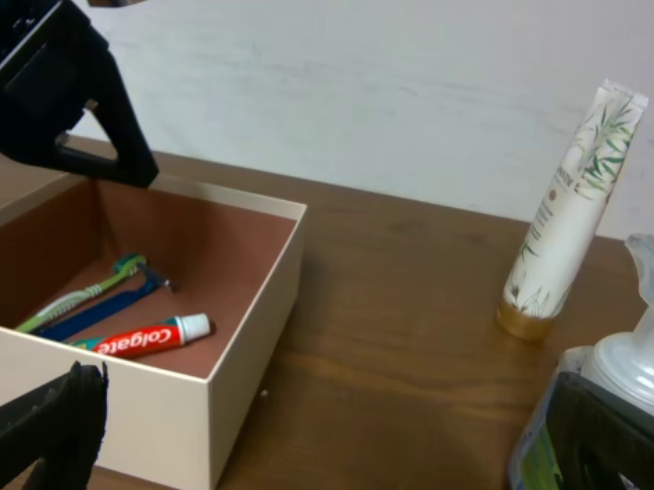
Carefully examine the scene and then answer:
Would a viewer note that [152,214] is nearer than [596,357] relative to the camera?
No

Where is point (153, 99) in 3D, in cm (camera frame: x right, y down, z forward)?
(-23.4, -19.7, 60.3)

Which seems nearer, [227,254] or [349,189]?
[227,254]

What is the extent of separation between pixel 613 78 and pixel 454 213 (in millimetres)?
226

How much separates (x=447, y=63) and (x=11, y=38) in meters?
0.446

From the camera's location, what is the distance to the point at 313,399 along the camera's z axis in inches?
12.01

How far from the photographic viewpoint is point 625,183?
1.771 ft

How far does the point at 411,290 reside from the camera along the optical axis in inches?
16.82

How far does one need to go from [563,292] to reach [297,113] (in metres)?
0.375

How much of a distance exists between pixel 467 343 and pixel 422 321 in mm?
41

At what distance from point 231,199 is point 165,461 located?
196 mm

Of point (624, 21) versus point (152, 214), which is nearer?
point (152, 214)

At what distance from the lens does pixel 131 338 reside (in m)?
0.301

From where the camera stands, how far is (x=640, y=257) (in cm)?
19.3

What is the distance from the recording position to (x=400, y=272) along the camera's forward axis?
1.480 ft

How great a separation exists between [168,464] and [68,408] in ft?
0.559

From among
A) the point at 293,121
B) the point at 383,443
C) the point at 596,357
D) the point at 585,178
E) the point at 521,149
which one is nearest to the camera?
the point at 596,357

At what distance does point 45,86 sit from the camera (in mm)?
183

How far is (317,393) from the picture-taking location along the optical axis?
0.310 metres

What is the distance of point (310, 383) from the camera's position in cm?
31.7

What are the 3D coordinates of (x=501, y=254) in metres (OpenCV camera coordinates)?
(0.197, 0.011, 0.507)

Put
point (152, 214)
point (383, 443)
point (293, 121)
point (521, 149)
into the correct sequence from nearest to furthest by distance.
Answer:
point (383, 443) < point (152, 214) < point (521, 149) < point (293, 121)

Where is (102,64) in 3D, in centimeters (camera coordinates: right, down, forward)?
(-10.1, -8.1, 20.1)
